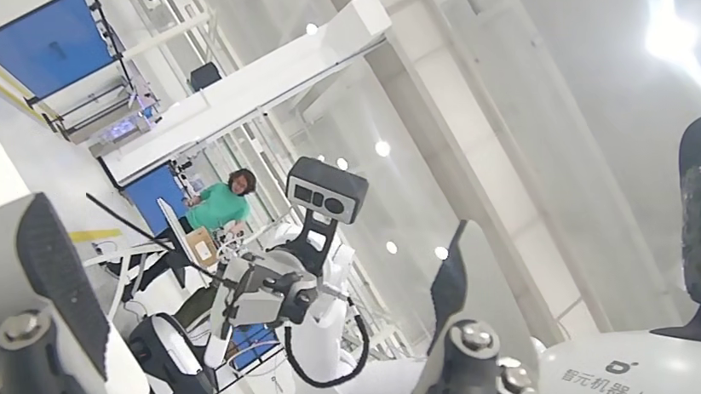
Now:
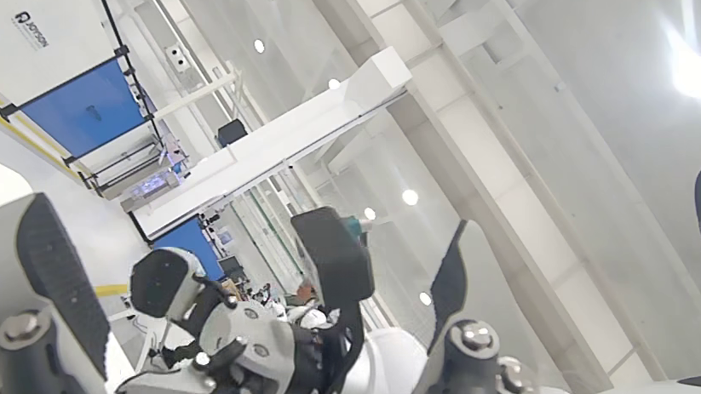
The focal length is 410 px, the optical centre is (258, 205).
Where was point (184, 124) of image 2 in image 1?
[154, 66]
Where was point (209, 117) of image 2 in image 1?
[180, 59]
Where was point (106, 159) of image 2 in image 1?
[73, 101]
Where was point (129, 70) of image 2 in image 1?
[94, 4]
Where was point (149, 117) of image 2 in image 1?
[117, 57]
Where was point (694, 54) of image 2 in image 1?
[670, 15]
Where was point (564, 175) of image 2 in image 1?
[532, 131]
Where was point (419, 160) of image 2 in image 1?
[394, 111]
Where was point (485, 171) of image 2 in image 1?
[458, 124]
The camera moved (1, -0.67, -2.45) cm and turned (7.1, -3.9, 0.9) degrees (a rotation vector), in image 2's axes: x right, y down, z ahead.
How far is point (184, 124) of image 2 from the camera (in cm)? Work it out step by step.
In image 1: (154, 66)
Lens distortion: small
Corrected for the turn = (154, 66) rotated by (-7.1, 3.9, -0.9) degrees = (184, 124)
Shift in x = 184 − 184 = 0 px, too small to triangulate
Depth ≈ 577.2 cm
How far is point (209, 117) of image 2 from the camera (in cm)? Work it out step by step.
In image 1: (180, 59)
Lens distortion: small
Corrected for the turn = (180, 59) rotated by (-7.1, 3.9, -0.9) degrees = (209, 116)
Shift in y = 116 − 117 = -1 px, too small to triangulate
Depth ≈ 588.1 cm
